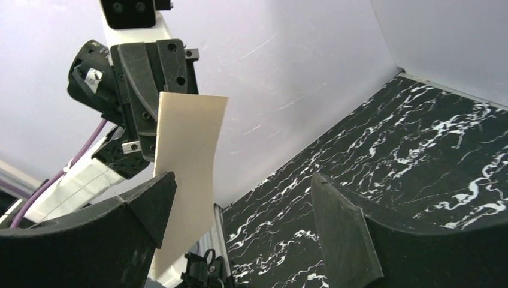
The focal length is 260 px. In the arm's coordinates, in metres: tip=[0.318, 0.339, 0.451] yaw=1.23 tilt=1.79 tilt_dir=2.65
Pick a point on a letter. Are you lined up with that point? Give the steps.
Letter: at (190, 150)
Going straight down, the gripper lands: below the image
Offset right in the image ≈ -0.020 m
Offset up in the image ≈ 0.013 m
Image right, in the arm's axes = (cos(yaw), sin(yaw)) = (cos(1.23), sin(1.23)) = (0.334, 0.942)
Image up, in the arm's axes = (-sin(yaw), cos(yaw)) = (-0.942, 0.334)
Move = offset right × image right + offset up × image up = -0.020 × (0.334, 0.942) + 0.013 × (-0.942, 0.334) = (-0.019, -0.014) m
Target = tip + move = (0.318, 0.339) + (-0.019, -0.014) = (0.299, 0.325) m
Distance to move = √((-0.019)² + (-0.014)²) = 0.024 m
Lined up (within 0.02 m)? 0.024 ≥ 0.02, so no
